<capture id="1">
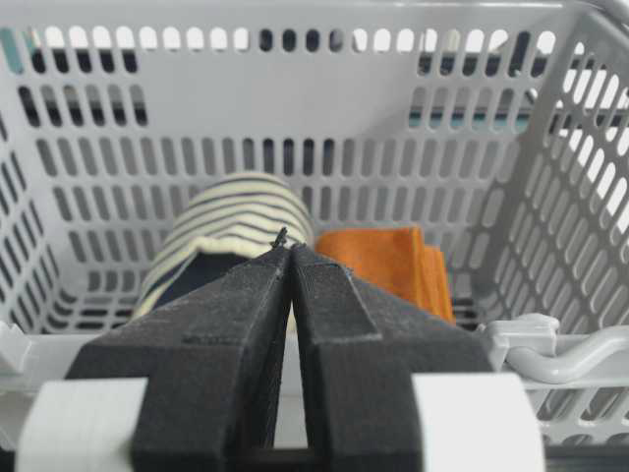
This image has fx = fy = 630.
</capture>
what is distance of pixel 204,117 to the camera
roughly 460 mm

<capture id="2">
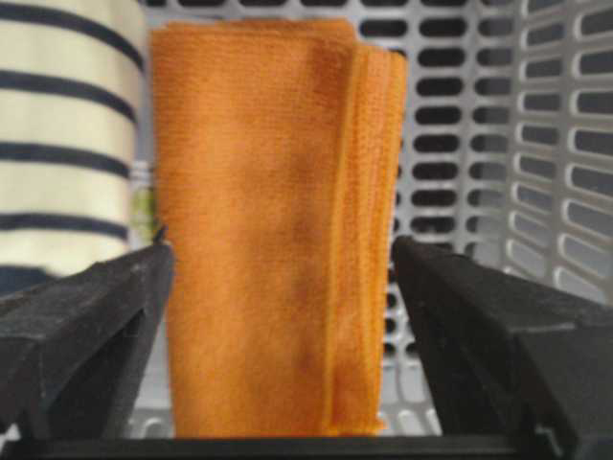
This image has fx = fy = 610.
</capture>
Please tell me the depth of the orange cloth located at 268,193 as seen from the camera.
roughly 209 mm

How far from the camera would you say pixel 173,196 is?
roughly 207 mm

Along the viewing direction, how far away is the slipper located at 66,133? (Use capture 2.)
roughly 180 mm

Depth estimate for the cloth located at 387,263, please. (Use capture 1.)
roughly 440 mm

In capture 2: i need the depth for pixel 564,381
roughly 78 mm

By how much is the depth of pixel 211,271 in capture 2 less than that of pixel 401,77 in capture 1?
234 mm

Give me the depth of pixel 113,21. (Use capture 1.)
roughly 400 mm

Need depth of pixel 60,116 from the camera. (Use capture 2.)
roughly 179 mm

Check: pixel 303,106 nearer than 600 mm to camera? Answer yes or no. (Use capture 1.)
yes

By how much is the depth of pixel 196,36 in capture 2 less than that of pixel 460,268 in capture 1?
381 mm

